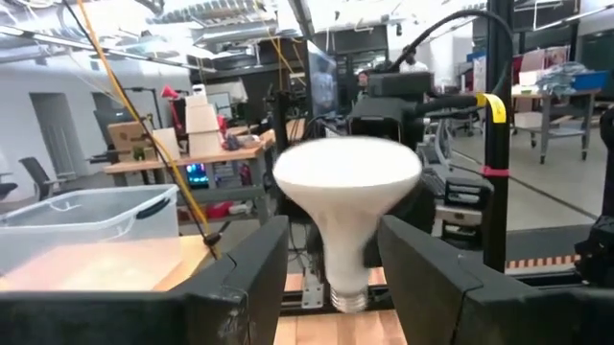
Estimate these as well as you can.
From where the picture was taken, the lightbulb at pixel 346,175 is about 18 centimetres away.
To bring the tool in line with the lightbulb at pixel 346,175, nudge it right.
